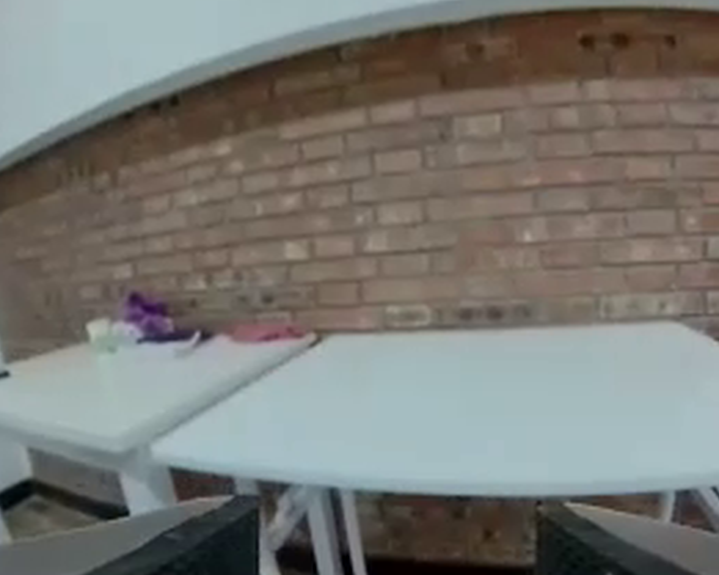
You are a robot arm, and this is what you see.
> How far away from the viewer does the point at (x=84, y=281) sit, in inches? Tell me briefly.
The point at (x=84, y=281) sits 51.2 inches from the camera.
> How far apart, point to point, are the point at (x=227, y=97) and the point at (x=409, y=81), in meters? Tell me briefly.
From the point at (x=227, y=97) to the point at (x=409, y=81) it is 0.487 meters.
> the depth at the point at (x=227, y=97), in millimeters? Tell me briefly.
Relative to the camera, the point at (x=227, y=97) sits at a depth of 1040 millimeters.
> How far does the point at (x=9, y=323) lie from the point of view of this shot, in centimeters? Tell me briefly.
Looking through the camera, the point at (x=9, y=323) is about 151.1 centimeters away.
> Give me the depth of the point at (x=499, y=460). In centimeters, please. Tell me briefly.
The camera sees the point at (x=499, y=460) at a depth of 35.7 centimeters.
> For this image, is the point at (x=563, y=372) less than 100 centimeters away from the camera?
yes
